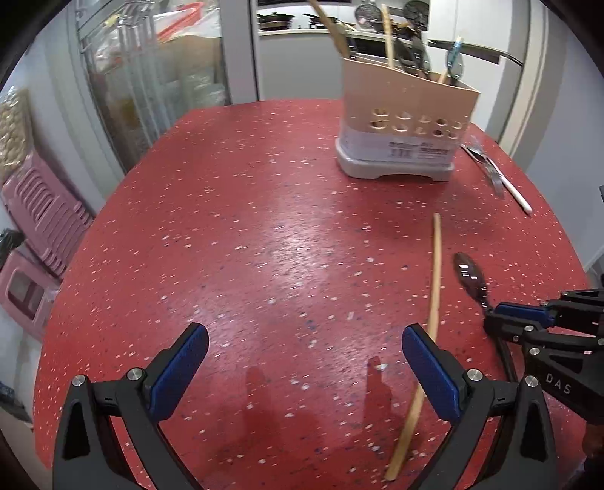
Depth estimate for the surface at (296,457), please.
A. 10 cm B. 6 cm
A

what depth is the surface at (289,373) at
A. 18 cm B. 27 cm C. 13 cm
C

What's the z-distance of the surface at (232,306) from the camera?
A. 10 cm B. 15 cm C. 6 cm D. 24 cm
B

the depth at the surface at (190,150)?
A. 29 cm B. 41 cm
A

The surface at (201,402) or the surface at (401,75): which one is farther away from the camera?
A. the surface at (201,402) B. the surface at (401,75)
B

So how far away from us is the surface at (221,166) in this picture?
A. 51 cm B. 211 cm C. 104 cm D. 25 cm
D

